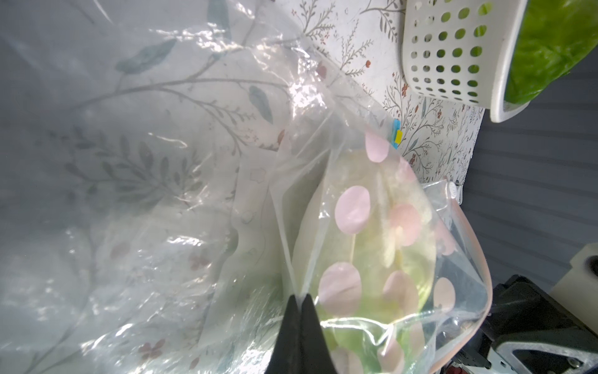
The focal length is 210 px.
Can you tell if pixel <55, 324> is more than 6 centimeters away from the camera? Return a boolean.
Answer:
true
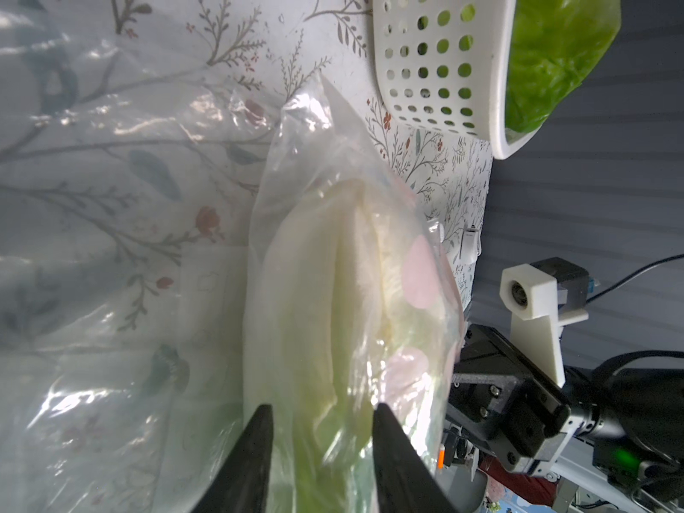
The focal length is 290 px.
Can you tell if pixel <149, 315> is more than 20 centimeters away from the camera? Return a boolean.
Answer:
false
